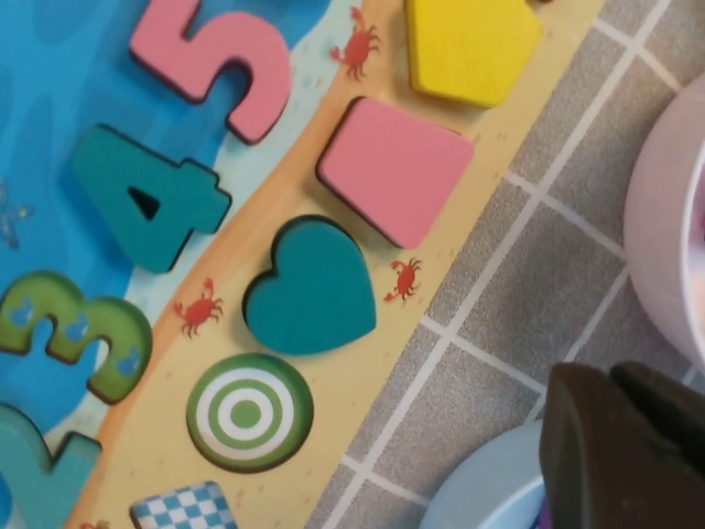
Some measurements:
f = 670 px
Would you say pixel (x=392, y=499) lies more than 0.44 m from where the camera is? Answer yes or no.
no
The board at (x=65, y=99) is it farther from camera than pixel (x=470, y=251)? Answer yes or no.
no
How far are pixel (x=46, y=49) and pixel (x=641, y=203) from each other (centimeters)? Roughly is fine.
Roughly 15 cm in a straight line.
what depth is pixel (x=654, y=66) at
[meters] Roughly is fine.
That's 0.19 m.
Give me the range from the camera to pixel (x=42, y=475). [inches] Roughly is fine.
Roughly 7 in.
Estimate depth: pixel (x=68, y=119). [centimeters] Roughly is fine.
About 16 cm.
